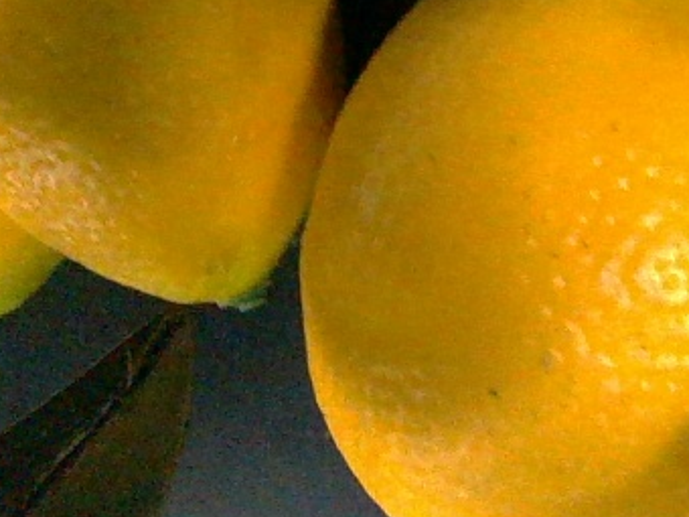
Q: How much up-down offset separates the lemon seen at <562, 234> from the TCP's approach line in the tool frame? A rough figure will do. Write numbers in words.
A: up by twenty-four millimetres
